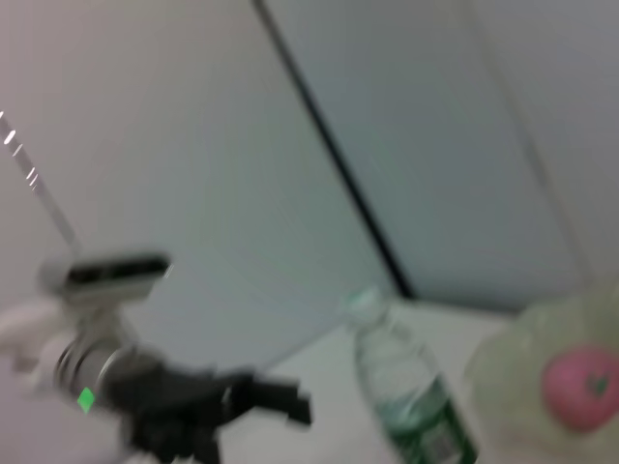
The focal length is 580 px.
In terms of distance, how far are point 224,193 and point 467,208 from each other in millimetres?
352

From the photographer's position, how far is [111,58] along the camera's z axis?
30.94 inches

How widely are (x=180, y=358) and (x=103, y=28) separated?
0.462 m

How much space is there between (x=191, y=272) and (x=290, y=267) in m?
0.152

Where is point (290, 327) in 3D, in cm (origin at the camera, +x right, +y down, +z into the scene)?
(-4.0, 14.6, 90.9)

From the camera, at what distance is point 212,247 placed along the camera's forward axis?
0.851 meters

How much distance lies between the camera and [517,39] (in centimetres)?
50.2

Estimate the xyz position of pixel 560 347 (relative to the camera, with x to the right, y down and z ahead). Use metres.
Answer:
(0.223, 0.105, 0.540)

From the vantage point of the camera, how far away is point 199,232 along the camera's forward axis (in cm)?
84.3

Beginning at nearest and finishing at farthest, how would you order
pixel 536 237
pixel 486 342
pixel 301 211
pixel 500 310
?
1. pixel 486 342
2. pixel 536 237
3. pixel 500 310
4. pixel 301 211

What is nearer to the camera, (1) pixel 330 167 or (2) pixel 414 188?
(2) pixel 414 188

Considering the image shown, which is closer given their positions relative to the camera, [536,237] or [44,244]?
[536,237]

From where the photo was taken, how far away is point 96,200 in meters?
0.784

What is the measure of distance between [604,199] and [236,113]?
524 mm

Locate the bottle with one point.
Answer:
[406,396]

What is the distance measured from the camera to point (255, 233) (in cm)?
87.7

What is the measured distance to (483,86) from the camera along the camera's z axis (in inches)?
22.28

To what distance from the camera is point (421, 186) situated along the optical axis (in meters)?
0.753
